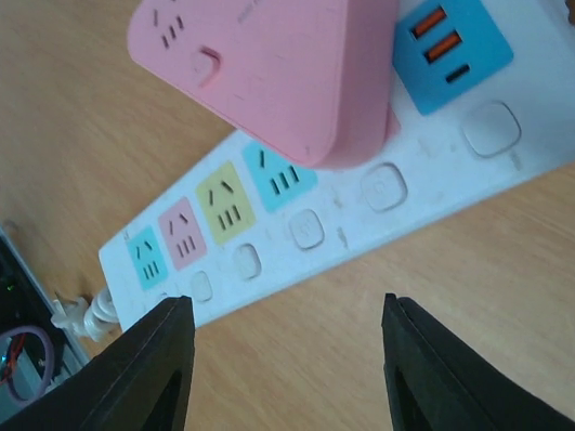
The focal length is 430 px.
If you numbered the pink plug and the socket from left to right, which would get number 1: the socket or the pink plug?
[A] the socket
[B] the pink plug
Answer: B
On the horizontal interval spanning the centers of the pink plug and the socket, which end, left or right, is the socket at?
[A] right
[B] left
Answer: A
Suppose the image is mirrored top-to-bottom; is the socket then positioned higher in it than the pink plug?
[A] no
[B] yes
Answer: B
